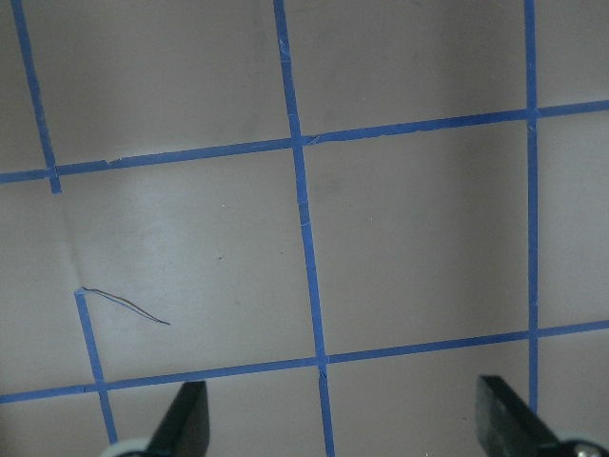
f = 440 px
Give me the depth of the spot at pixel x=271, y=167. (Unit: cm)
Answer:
Roughly 44.6 cm.
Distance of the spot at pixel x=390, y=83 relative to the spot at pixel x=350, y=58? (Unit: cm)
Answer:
About 4.6 cm.
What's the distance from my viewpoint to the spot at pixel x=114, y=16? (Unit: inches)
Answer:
Approximately 16.2 in.
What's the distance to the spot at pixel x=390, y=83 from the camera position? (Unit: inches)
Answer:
Close to 17.1 in.
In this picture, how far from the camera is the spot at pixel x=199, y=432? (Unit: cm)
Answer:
13.4 cm, roughly.
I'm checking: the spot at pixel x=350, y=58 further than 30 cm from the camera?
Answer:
Yep
